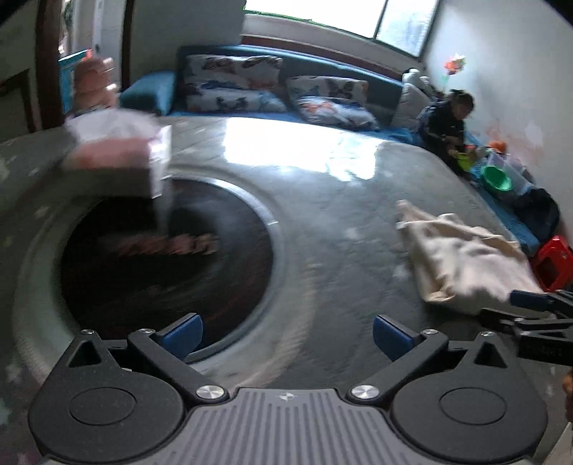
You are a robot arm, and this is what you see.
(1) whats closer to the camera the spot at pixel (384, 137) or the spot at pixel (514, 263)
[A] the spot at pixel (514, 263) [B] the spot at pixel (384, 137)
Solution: A
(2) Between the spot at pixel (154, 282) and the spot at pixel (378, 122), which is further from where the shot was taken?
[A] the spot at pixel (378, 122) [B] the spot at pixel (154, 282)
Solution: A
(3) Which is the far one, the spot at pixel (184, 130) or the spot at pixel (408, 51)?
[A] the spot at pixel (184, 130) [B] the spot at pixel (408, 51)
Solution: B
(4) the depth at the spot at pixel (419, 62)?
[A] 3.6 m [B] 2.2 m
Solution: B
